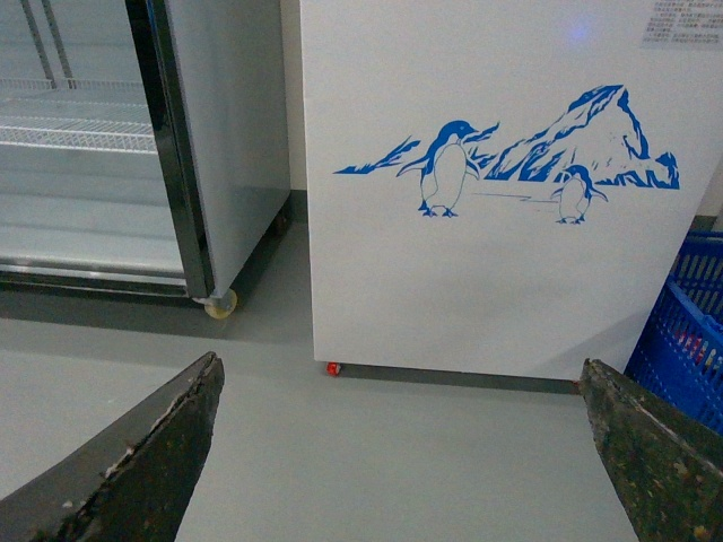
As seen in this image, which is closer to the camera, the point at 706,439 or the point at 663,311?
the point at 706,439

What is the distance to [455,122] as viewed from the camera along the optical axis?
540mm

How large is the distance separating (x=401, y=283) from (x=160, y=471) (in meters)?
0.60

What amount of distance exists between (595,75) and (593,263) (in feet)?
0.81

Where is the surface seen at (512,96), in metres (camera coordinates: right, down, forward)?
(0.175, -0.210, 0.519)

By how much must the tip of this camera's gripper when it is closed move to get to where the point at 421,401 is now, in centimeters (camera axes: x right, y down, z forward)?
(9.4, 18.7, 65.9)

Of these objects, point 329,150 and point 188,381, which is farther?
point 329,150

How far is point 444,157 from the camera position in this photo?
0.56 metres

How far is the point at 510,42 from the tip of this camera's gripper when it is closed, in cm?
50.5

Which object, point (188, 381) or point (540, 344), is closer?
point (188, 381)

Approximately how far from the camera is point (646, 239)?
0.60 metres

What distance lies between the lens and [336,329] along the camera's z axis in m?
0.73

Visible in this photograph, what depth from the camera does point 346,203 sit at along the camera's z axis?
0.61m

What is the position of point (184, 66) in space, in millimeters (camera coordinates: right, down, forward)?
(-239, -287, 607)

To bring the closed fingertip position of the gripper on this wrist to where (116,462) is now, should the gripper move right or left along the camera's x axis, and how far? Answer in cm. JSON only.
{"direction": "left", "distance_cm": 4.5}

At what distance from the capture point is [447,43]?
1.642ft

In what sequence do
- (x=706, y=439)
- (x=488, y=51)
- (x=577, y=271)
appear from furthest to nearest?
(x=577, y=271) > (x=488, y=51) > (x=706, y=439)

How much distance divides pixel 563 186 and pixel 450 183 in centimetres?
14.1

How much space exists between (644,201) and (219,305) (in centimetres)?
73.5

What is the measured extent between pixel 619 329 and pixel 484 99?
1.333ft

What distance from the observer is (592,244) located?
60.6cm

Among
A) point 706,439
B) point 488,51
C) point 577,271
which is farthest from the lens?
point 577,271

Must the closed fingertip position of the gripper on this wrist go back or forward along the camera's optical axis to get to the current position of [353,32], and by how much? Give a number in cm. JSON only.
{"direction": "forward", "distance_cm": 40.3}

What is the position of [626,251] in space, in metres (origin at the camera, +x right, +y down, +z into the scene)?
(0.360, -0.036, 0.607)

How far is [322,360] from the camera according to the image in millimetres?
771

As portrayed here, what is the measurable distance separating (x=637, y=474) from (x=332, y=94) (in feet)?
1.74

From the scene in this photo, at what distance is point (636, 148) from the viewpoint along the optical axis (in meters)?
0.54
